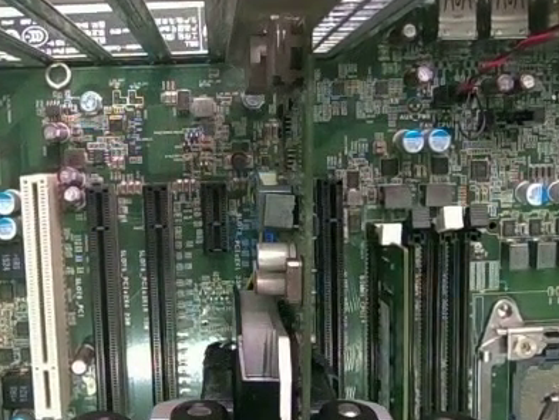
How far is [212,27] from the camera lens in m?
0.149

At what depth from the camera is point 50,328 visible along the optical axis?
7.51 inches

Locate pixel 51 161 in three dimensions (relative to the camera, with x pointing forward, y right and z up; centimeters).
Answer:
(19.5, -8.2, 1.7)

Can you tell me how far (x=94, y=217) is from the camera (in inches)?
7.73

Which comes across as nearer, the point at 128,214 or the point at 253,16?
the point at 253,16

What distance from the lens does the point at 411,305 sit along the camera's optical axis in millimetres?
215

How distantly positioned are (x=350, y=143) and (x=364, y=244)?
3.8 cm

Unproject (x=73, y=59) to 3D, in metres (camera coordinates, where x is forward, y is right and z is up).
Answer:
(0.188, -0.072, 0.053)

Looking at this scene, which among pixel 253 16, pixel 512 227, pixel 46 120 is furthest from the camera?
pixel 512 227

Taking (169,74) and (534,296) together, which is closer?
(169,74)

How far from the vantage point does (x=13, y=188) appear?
0.195 metres

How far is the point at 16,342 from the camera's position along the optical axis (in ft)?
0.656

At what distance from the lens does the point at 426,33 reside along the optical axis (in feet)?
0.643

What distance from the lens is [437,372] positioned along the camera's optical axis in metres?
0.218

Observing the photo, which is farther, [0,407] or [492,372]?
[492,372]

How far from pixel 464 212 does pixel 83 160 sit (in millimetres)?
136

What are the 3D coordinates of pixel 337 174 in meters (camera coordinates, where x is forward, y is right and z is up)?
(0.208, 0.021, 0.013)

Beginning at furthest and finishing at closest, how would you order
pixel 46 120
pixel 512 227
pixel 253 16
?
pixel 512 227, pixel 46 120, pixel 253 16

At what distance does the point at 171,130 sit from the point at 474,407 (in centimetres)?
15.6

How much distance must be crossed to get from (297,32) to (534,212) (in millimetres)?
135

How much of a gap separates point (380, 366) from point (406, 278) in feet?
0.167

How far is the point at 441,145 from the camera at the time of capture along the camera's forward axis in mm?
200

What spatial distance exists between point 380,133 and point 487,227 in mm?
49
